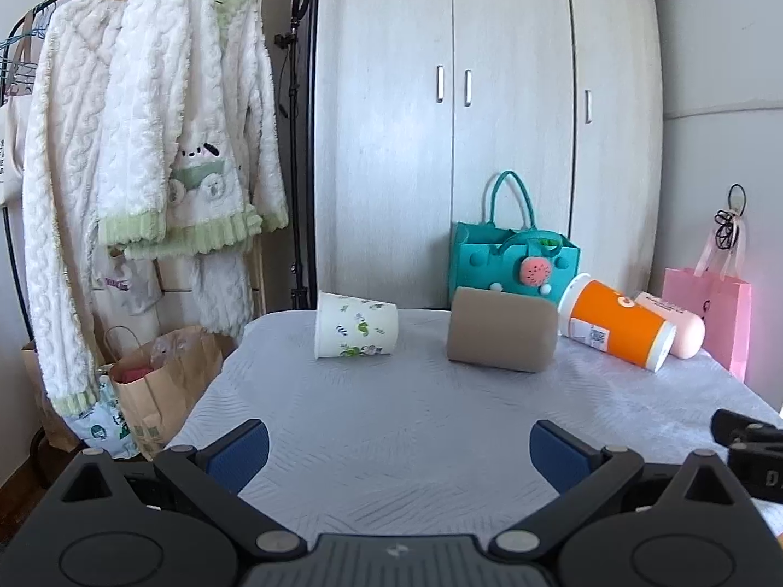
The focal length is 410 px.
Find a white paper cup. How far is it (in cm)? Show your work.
Pixel: (351, 327)
Endpoints: (315, 324), (397, 324)
Size in pixels = 397 - 315 = 82 px
True size ≈ 7.9 cm
Distance from the camera = focal length · true size / size in pixels = 410 · 7.9 / 82 = 39.5 cm
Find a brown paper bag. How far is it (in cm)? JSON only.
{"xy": [157, 404], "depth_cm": 81.8}
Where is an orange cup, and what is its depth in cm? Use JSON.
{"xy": [597, 317], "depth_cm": 41.5}
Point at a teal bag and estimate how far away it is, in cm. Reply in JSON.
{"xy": [488, 256], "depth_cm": 83.6}
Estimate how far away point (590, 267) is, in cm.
108.5
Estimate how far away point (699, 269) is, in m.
0.832
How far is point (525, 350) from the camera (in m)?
0.368
